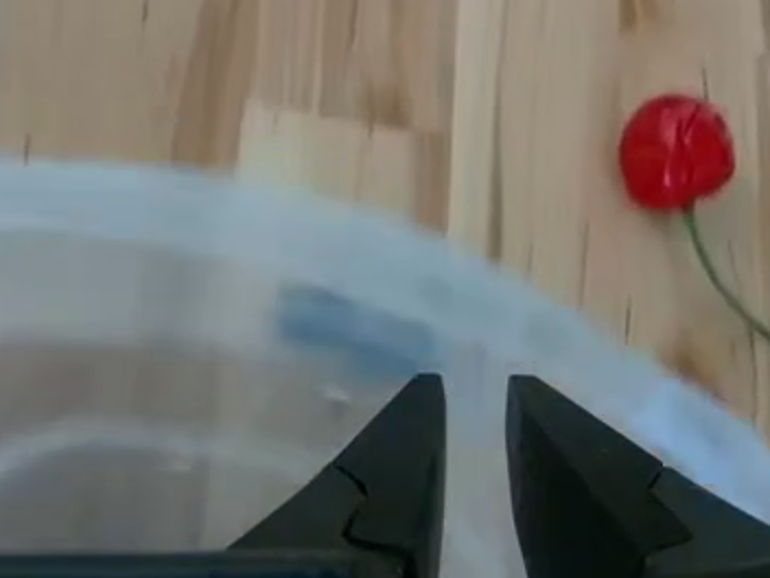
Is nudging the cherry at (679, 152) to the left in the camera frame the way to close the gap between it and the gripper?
yes
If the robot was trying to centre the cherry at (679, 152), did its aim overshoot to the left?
yes
